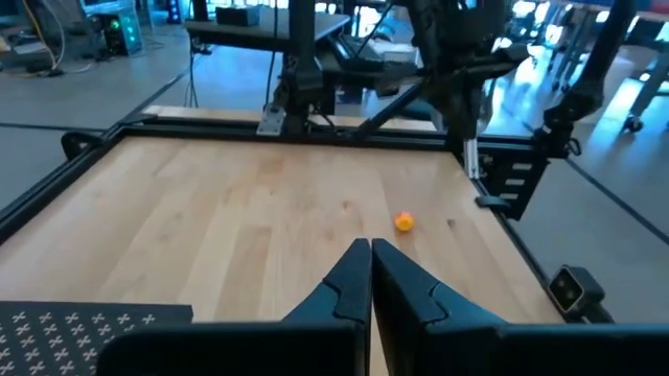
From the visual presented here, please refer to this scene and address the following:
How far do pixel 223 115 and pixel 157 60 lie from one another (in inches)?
168.58

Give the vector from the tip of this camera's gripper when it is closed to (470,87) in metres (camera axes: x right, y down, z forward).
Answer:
(0.145, -0.141, 0.282)

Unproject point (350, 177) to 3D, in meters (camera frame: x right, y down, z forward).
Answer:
(0.026, -0.028, 0.654)

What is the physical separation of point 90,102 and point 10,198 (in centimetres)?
152.1

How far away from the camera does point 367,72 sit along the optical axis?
106.8 cm

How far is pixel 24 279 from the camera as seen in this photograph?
1.314 feet

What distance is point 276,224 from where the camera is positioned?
20.63 inches

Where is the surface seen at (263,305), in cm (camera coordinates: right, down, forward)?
(-8.6, 13.4, 39.7)

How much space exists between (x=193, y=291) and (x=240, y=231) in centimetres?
12.0

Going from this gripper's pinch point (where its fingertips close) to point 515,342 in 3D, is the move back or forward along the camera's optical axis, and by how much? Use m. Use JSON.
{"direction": "back", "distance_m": 0.074}

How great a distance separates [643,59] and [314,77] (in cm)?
426.7

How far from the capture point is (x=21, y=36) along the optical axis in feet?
12.171

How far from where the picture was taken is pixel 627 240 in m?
1.949

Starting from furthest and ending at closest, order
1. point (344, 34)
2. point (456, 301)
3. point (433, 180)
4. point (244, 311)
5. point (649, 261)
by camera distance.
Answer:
point (649, 261) > point (344, 34) > point (433, 180) > point (244, 311) > point (456, 301)

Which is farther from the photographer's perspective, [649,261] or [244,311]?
[649,261]

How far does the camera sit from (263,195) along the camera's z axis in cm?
58.2

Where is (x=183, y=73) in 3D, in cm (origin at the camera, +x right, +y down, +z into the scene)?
(-178.5, -137.1, 390.6)

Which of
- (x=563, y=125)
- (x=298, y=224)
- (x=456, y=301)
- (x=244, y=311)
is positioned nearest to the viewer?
(x=456, y=301)

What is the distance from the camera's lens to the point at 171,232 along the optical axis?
490 millimetres

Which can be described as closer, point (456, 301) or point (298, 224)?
point (456, 301)

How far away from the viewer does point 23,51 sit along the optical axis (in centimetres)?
350.2

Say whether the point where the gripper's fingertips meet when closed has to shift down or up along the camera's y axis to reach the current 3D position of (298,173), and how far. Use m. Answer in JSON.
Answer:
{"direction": "up", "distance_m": 0.053}

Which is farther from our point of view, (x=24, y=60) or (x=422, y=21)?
(x=24, y=60)

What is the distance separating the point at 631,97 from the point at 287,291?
459.0 cm

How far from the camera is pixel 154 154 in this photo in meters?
0.671

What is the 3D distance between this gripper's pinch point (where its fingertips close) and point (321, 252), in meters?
0.379

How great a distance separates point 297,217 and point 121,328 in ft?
1.107
